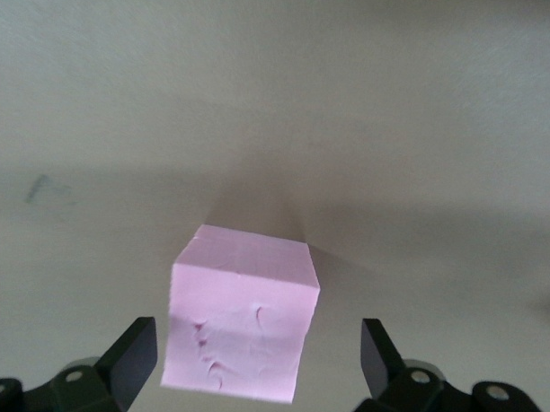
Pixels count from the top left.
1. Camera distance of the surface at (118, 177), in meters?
0.194 m
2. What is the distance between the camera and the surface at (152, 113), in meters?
0.186 m
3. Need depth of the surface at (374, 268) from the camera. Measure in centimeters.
20.5 cm
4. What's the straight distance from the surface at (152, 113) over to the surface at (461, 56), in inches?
6.5 in
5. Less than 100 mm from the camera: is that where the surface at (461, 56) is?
no
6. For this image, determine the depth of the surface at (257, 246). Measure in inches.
7.1 in
